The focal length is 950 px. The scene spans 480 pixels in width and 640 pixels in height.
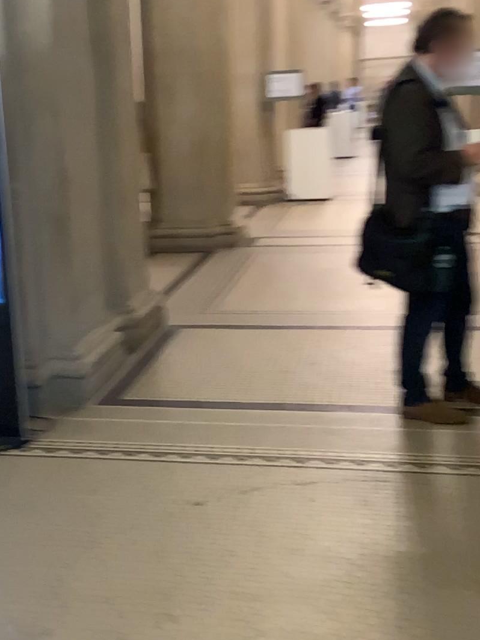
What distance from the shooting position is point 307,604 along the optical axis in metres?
2.93

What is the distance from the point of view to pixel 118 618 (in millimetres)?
2866

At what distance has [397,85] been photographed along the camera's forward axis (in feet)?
13.6

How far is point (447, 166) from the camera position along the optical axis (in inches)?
162

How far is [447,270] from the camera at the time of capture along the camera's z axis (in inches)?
166

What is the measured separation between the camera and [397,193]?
413 cm

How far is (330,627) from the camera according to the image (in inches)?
110

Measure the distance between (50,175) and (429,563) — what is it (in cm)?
279

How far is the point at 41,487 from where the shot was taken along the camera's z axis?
3.86 metres

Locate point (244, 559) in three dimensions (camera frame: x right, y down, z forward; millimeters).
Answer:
(14, 805, 3221)

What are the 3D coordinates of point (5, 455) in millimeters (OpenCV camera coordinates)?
(-1050, 608, 4209)

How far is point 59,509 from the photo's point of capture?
364cm

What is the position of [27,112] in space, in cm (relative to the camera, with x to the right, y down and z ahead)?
(-104, -102, 462)
